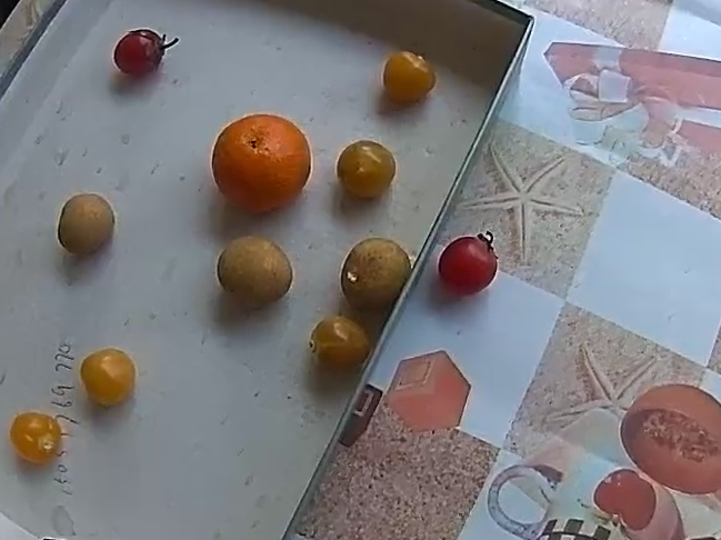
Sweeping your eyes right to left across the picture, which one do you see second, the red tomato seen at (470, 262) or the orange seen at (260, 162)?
the orange
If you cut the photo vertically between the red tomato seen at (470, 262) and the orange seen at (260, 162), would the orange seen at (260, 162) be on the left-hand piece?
yes
